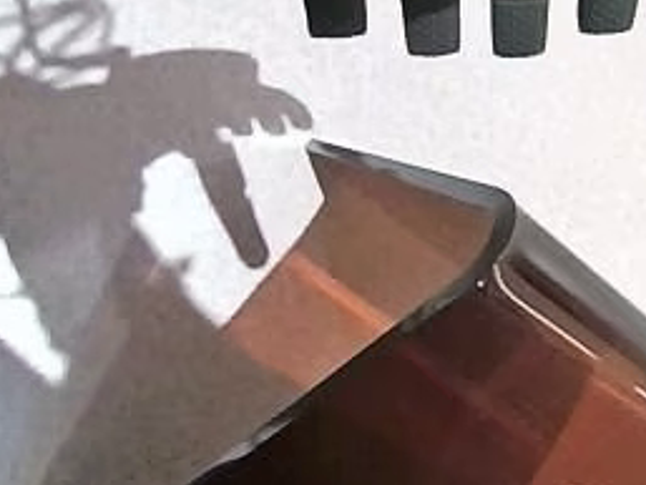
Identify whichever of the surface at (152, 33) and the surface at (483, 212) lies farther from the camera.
The surface at (152, 33) sits farther back.

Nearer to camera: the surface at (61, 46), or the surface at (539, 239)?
It's the surface at (539, 239).

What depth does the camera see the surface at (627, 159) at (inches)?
I'd say 26.9 inches.

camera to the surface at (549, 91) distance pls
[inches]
The depth is 25.9 inches.

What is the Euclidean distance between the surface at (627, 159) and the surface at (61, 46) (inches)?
Approximately 18.0 inches.

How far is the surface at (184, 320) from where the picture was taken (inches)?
23.1 inches, roughly.

